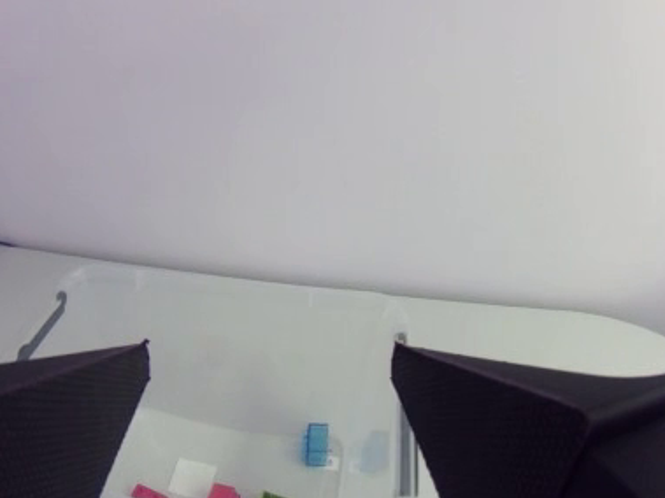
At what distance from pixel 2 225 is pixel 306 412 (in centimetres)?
69.7

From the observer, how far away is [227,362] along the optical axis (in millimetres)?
335

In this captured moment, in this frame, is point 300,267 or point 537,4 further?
point 300,267

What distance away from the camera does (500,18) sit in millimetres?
342

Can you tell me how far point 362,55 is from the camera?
389 mm

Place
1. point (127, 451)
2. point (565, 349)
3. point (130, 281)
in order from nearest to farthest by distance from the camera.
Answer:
point (130, 281) → point (127, 451) → point (565, 349)

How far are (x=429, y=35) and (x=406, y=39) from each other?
25 millimetres

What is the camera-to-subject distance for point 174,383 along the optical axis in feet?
1.192

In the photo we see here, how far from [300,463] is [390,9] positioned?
1.511ft

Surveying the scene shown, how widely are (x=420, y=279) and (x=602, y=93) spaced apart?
35.5 cm

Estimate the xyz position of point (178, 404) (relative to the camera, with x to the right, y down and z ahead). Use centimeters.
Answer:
(-15.9, 16.6, 37.6)

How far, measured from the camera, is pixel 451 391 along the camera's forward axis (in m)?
0.078

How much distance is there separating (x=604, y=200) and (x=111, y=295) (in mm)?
581

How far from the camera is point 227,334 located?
316 millimetres

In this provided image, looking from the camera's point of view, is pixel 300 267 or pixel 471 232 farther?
pixel 300 267

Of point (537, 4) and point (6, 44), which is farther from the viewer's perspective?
point (6, 44)

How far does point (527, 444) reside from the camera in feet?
0.176

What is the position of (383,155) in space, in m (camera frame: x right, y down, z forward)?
(0.061, -0.109, 0.455)

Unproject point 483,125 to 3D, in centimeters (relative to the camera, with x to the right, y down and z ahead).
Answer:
(17.5, -13.8, 41.7)

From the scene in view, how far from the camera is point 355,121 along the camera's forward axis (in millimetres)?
434

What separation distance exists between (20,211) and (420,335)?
0.711 metres

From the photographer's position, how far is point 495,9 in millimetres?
338

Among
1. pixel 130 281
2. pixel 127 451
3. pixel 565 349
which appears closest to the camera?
pixel 130 281
